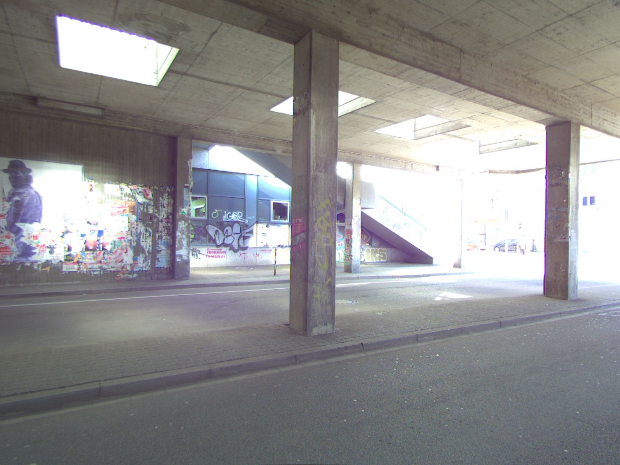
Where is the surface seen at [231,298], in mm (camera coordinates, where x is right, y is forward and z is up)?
(-1821, 8816, -1462)

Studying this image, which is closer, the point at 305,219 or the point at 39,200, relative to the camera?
the point at 305,219

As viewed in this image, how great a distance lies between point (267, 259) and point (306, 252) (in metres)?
12.9

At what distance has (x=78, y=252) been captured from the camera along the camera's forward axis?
10943 mm

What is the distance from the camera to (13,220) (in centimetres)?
1015

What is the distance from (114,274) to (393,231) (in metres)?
13.2

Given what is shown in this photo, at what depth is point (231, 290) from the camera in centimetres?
1023

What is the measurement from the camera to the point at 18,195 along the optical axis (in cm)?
1020

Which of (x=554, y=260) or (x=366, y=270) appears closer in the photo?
(x=554, y=260)

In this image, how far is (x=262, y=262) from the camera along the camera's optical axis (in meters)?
17.6

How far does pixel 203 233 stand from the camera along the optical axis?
16342 mm

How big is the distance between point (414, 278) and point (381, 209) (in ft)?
19.9

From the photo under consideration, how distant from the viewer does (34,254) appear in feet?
34.1

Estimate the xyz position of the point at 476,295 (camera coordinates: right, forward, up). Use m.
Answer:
(3.86, 8.84, -1.40)

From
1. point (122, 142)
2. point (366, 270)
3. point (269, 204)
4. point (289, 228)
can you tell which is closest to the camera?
point (289, 228)

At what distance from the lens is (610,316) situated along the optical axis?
7.25m

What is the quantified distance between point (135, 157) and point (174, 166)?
114cm

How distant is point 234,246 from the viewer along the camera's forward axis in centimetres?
1708

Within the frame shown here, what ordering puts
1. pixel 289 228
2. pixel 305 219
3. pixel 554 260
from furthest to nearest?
pixel 554 260
pixel 289 228
pixel 305 219

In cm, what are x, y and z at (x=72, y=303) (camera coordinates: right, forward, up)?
(-493, 788, -143)

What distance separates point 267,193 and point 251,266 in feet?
11.8

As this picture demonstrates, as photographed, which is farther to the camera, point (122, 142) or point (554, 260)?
point (122, 142)

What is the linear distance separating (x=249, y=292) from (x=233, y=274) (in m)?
3.97
